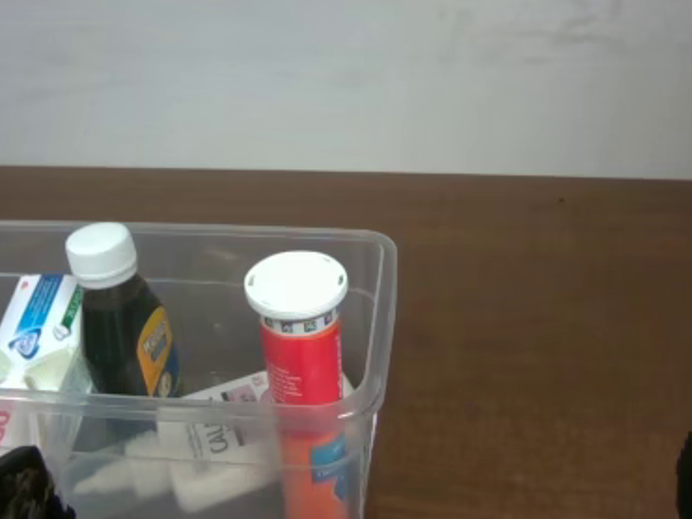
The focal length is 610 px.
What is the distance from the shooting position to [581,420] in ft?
1.082

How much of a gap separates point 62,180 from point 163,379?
416 millimetres

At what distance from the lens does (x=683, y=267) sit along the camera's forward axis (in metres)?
0.456

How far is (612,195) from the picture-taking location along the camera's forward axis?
56.7 cm

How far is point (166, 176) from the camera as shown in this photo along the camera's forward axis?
648 mm

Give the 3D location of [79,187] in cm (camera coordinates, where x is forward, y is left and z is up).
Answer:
(63.1, 28.0, 7.6)

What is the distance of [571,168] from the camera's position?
615mm

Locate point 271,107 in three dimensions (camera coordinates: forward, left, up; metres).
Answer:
(0.624, 0.077, 0.157)

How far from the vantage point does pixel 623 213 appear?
0.538m

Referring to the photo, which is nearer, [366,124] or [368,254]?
[368,254]

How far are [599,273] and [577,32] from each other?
0.238m

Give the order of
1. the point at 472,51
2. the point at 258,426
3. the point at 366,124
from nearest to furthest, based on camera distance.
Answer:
the point at 258,426 < the point at 472,51 < the point at 366,124

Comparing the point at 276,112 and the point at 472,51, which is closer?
the point at 472,51

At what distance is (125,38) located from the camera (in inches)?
23.90

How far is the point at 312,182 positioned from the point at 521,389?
341 millimetres

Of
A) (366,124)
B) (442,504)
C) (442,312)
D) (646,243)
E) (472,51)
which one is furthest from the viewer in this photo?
(366,124)

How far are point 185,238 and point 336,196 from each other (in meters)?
0.279

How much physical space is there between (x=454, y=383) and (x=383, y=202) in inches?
10.12

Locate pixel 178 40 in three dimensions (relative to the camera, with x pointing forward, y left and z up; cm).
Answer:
(60.1, 16.8, 21.9)

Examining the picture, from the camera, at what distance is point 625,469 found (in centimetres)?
30.2

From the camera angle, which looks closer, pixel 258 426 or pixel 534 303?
pixel 258 426

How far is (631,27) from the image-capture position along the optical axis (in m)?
0.541

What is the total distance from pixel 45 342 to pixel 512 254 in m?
0.334
